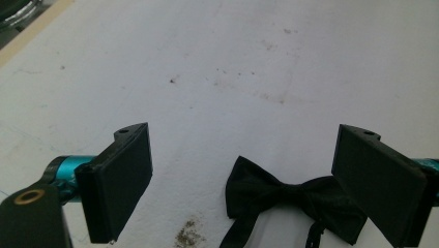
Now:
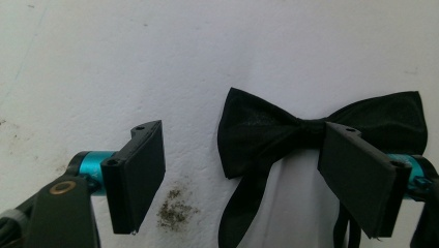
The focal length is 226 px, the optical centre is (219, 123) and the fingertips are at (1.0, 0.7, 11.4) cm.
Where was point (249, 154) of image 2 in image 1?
[246, 202]
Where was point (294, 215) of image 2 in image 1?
out of view
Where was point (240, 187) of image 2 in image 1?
[235, 225]
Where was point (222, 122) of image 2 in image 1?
[230, 177]
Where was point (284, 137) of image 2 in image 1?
[268, 192]
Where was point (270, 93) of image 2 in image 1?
[265, 163]
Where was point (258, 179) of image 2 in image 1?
[248, 219]
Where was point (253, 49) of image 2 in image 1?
[258, 132]
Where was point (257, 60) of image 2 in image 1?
[260, 140]
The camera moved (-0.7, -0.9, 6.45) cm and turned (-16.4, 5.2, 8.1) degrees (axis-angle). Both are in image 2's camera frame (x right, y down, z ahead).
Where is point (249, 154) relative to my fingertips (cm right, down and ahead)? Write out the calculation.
In image 1: (246, 202)
Lens distortion: small
With the camera's turn undone = (246, 202) rotated by (16.4, -5.2, -8.1) degrees = (230, 131)
Disparity in y = 131 - 154 = -23 px
Pixels from centre = 131 - 123 = 8 px
Depth = (focal length * move down - pixels from centre * move ahead) / disparity = (226 * (-0.9) - 8 * 6.45) / (-23) = (-203.4 - 51.6) / (-23) = -255 / (-23) = 11.1 cm
Right of the camera = (x - centre x) * depth / focal length = (249 - 219) * 11.1 / 226 = 1.5 cm
Down from the camera = (y - centre y) * depth / focal length = (154 - 123) * 11.1 / 226 = 1.5 cm
Offset = (right, down, depth) - fingertips = (1.5, 1.5, 11.1) - (1.0, 0.7, 11.4) = (0.5, 0.8, -0.3) cm
Would closing now pinch that exact spot? yes
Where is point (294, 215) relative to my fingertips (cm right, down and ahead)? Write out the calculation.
In image 1: out of view, so can't triangulate
Estimated depth ≈ 11.9 cm
Right of the camera = (x - centre x) * depth / focal length = (294 - 219) * 11.9 / 226 = 3.9 cm
Down from the camera = (y - centre y) * depth / focal length = (215 - 123) * 11.9 / 226 = 4.8 cm
Offset = (right, down, depth) - fingertips = (3.9, 4.8, 11.9) - (1.0, 0.7, 11.4) = (2.9, 4.1, 0.5) cm
Would closing now pinch that exact spot? no
